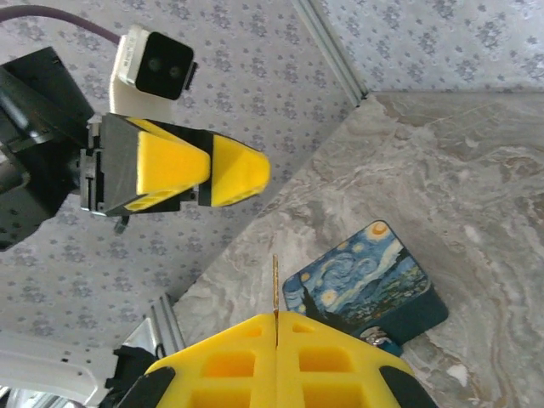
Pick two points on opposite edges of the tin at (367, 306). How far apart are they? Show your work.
Real span ≈ 15.2 cm
Endpoints: (327, 252), (401, 351)
Span in the image = √((401 - 327)² + (351 - 252)²) = 124 px
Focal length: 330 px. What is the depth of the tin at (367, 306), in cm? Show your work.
Depth = focal length × real span / span in the image = 330 × 15.2 / 124 = 40.5 cm
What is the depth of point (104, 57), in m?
0.60
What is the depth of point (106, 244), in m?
0.69
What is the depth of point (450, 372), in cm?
35.4
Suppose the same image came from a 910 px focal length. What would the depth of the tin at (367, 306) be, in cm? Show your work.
Depth = focal length × real span / span in the image = 910 × 15.2 / 124 = 111.5 cm
